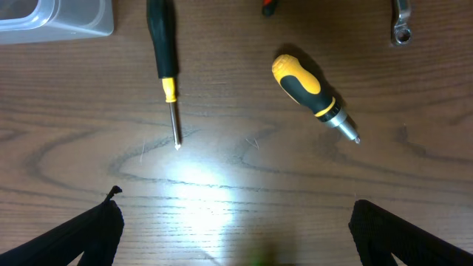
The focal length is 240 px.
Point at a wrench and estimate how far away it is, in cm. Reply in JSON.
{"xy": [401, 35], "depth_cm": 22.4}
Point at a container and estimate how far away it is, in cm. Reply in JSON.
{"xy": [37, 21], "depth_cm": 14.7}
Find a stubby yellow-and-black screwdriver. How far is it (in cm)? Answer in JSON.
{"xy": [298, 81], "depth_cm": 21.2}
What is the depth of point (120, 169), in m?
0.269
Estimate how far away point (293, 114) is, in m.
0.248
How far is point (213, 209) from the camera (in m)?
0.274
